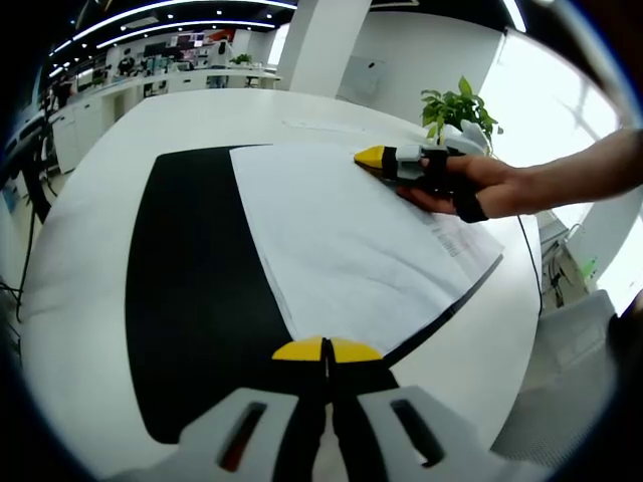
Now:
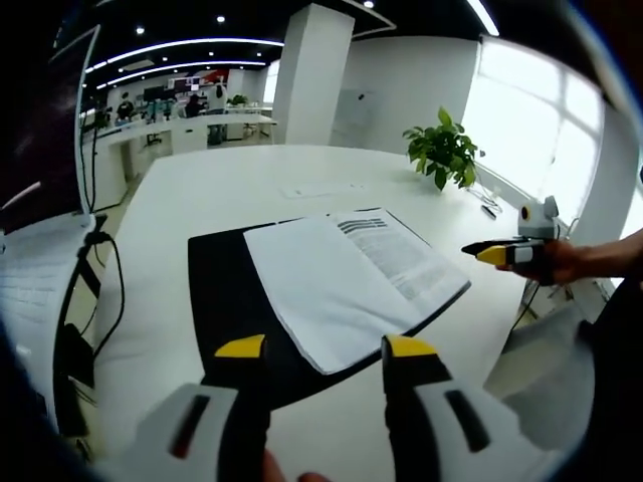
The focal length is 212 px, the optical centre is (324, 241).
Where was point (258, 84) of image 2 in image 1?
[265, 46]
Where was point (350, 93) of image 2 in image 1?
[360, 61]
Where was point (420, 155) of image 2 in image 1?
[436, 118]
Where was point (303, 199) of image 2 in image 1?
[309, 130]
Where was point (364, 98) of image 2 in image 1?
[374, 67]
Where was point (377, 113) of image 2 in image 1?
[386, 83]
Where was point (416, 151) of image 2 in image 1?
[432, 113]
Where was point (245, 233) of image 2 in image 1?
[232, 151]
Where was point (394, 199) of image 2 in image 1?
hidden
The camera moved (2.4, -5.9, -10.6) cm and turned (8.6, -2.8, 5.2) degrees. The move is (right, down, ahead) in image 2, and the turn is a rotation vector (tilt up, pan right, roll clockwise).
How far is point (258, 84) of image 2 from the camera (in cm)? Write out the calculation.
In image 1: (265, 46)
Lens distortion: too large to triangulate
Estimated depth: about 569.8 cm
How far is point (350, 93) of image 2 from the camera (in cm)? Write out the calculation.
In image 1: (360, 61)
Lens distortion: too large to triangulate
Estimated depth: about 299.3 cm
